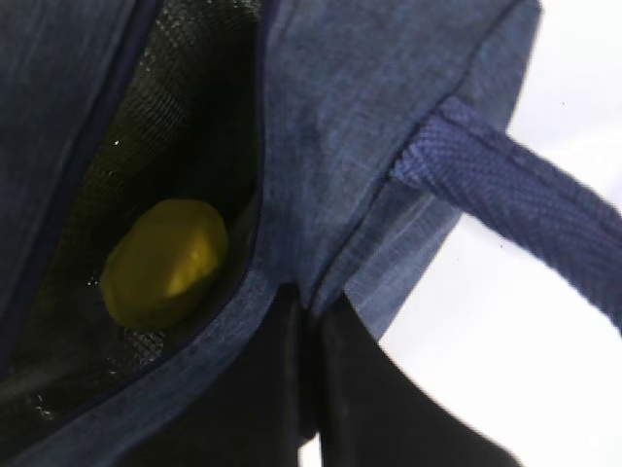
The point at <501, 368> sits 27.2 cm from the camera.
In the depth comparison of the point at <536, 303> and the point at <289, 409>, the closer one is the point at <289, 409>.
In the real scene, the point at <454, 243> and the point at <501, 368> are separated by 7.4 cm, point to point.
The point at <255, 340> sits 8.9 cm from the camera.
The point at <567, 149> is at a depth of 28.7 cm.
